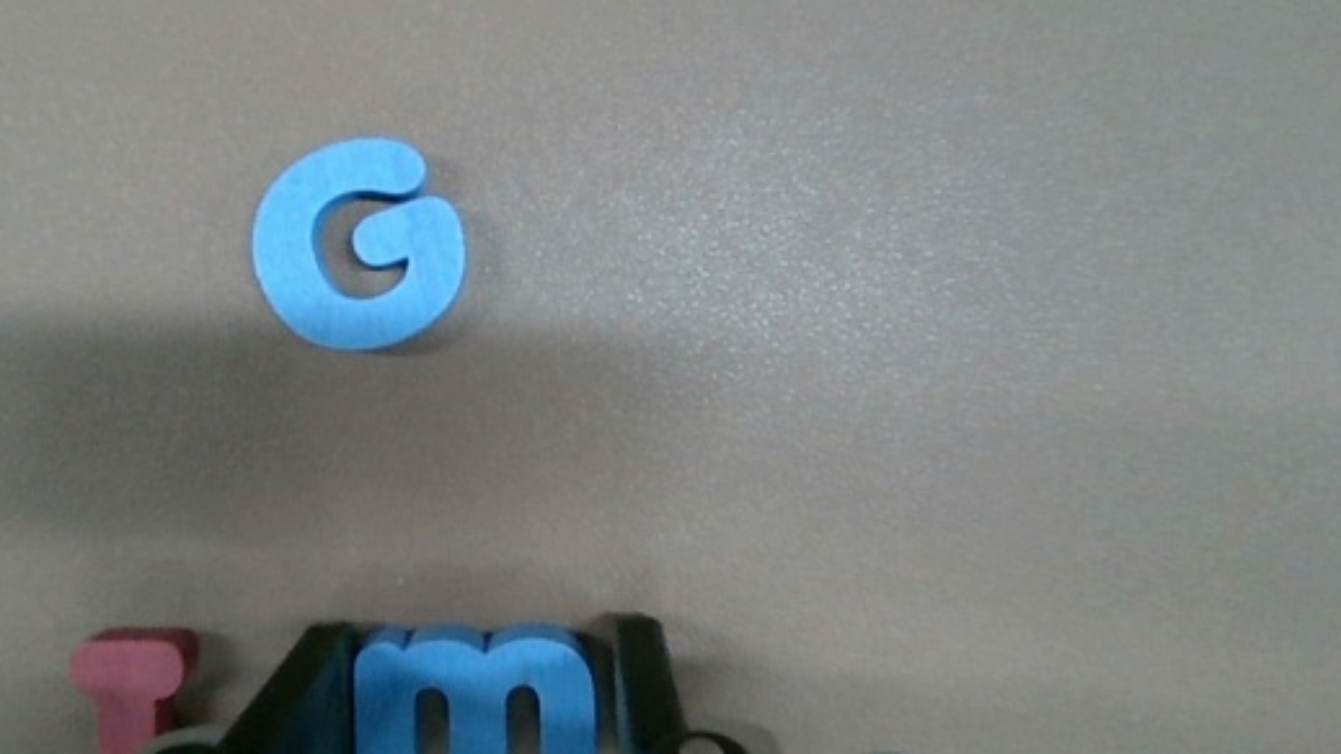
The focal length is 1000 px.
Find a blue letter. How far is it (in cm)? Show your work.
Position in the image: (417, 236)
Edges: (303, 161), (412, 337)
Size in pixels = sqrt((412 - 303)^2 + (337 - 161)^2) = 207 px
Physical size: about 3.1 cm
Depth = focal length * physical size / size in pixels = 1000 * 3.1 / 207 = 15.0 cm
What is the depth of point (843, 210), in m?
0.159
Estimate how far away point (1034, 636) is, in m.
0.157
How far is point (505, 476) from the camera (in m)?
0.156
